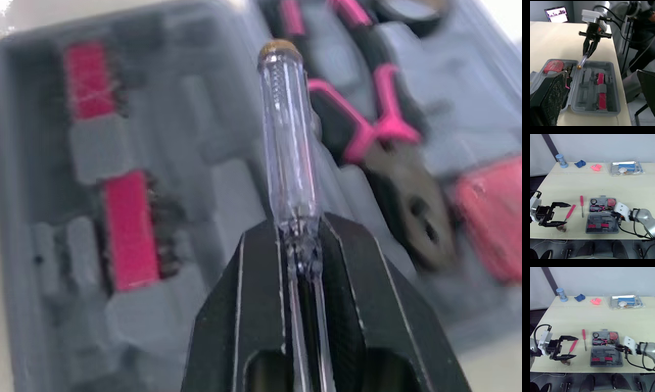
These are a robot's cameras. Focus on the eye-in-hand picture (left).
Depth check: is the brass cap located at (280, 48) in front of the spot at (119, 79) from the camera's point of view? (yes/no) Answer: yes
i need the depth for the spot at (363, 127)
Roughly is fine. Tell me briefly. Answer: 181 millimeters.
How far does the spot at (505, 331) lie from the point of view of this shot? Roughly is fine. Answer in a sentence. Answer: The depth is 154 millimeters.
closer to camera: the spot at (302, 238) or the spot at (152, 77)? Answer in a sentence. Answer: That's the spot at (302, 238).
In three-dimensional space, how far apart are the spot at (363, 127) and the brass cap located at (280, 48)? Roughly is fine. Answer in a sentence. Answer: My estimate is 82 millimeters.
